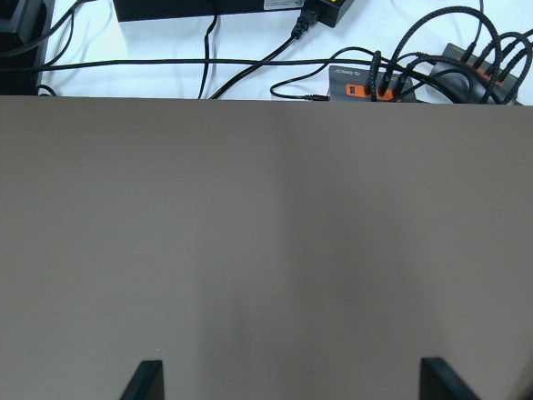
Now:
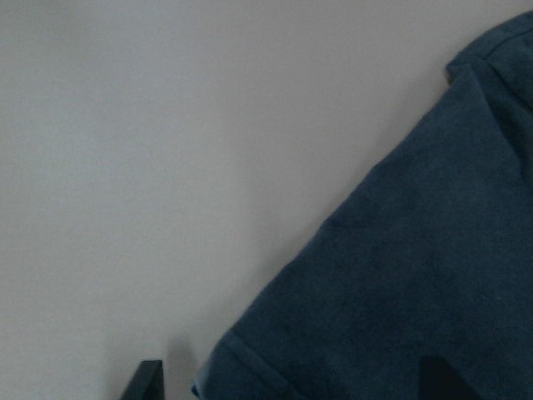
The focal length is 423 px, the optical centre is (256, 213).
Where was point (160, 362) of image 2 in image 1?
on the gripper
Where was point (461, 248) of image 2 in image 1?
out of view
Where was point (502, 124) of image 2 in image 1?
out of view
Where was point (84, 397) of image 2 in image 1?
out of view
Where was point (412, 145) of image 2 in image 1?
out of view
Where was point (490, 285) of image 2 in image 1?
out of view
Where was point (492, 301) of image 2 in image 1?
out of view
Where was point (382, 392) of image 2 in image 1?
out of view
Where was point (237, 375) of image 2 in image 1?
out of view
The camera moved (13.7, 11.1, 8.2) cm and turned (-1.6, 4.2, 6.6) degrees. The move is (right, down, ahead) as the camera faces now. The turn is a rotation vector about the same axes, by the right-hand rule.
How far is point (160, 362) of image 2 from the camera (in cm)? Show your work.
In image 1: it moves with the camera, so can't triangulate
Estimated depth ~ 13.4 cm
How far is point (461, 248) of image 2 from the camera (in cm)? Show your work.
In image 1: out of view, so can't triangulate
Estimated depth ~ 19.7 cm
